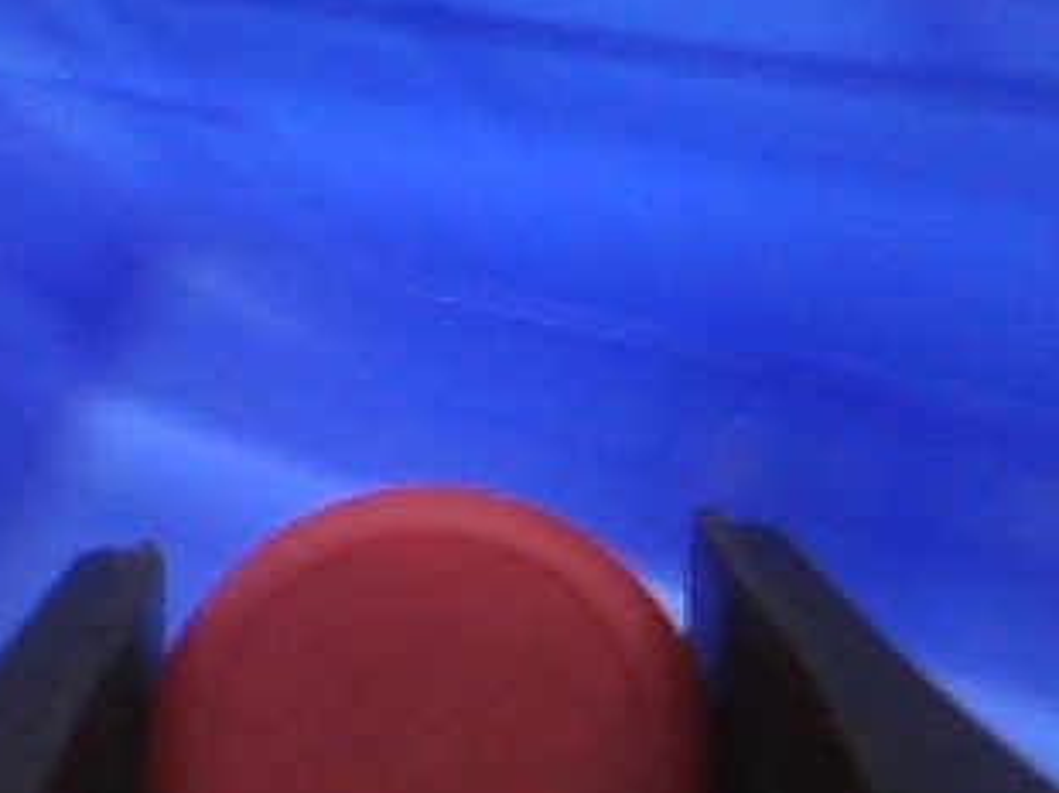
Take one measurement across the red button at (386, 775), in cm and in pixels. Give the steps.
Actual size ≈ 3.3 cm
Opposite edges: (152, 775), (708, 775)
Size in pixels = 708 - 152 = 556 px
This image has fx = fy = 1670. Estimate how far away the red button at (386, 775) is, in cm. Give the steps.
Distance from the camera = focal length * actual size / size in pixels = 1670 * 3.3 / 556 = 9.9 cm
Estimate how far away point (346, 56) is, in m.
0.26
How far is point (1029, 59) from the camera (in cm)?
18.0
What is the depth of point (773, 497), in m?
0.33
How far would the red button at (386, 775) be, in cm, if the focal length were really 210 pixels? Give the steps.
Distance from the camera = focal length * actual size / size in pixels = 210 * 3.3 / 556 = 1.2 cm
